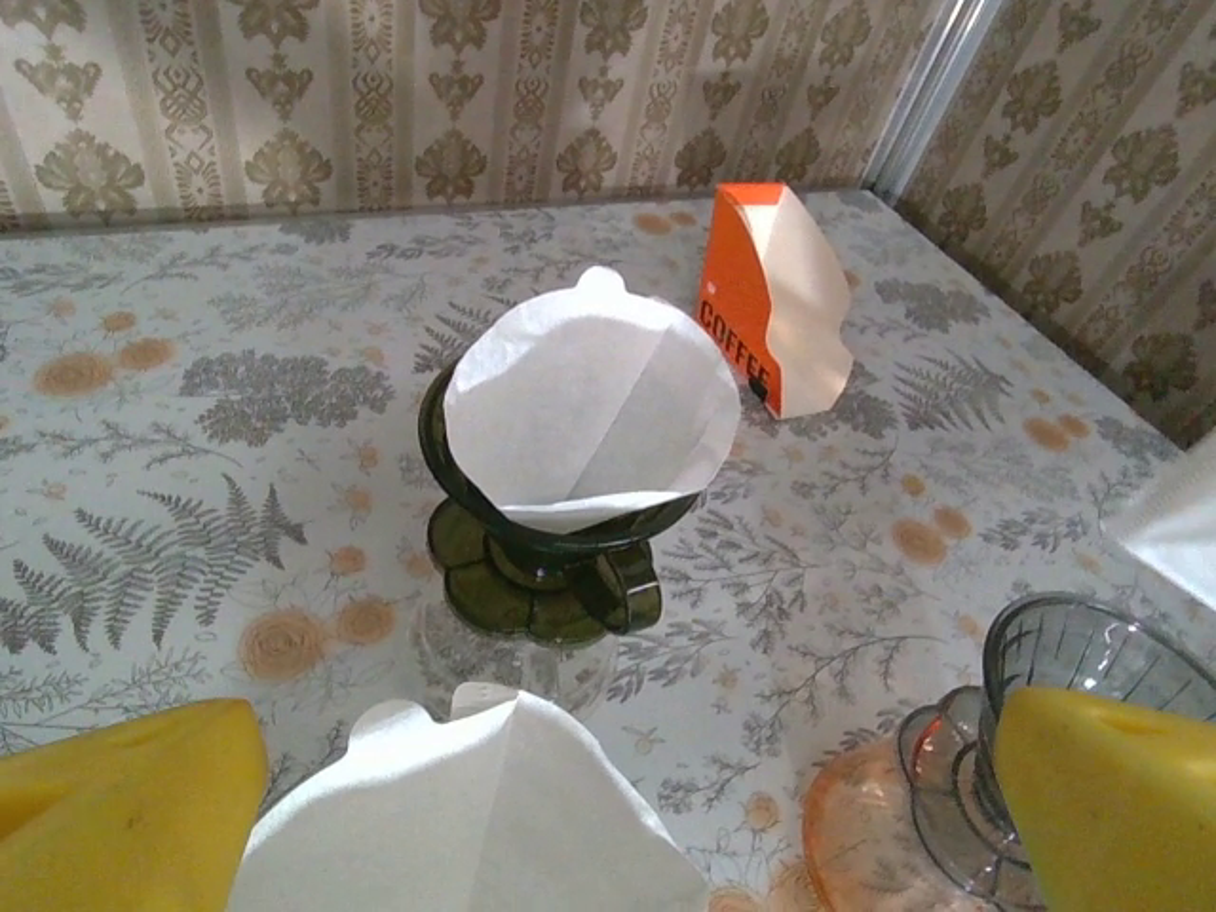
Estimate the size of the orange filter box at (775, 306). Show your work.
Actual span: about 16.9 cm
Opposite edges: (775, 185), (775, 415)
Span in the image = 415 - 185 = 230 px
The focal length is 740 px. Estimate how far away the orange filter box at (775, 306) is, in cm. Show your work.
Distance = focal length * actual span / span in the image = 740 * 16.9 / 230 = 54.4 cm
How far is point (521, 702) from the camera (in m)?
0.180
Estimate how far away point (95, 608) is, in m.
0.361
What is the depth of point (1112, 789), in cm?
7.3
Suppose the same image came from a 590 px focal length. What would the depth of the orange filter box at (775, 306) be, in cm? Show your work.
Distance = focal length * actual span / span in the image = 590 * 16.9 / 230 = 43.4 cm
